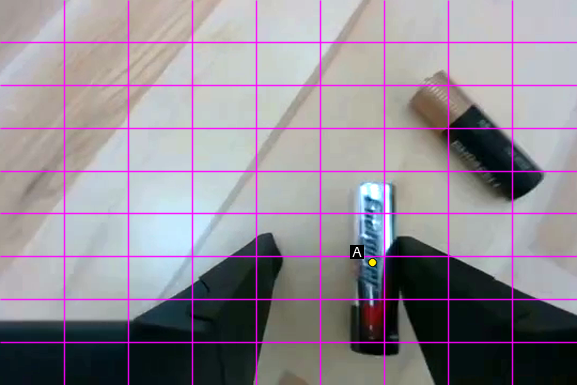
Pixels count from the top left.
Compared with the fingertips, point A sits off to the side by 11 mm to the right.
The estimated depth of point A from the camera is 99 mm.
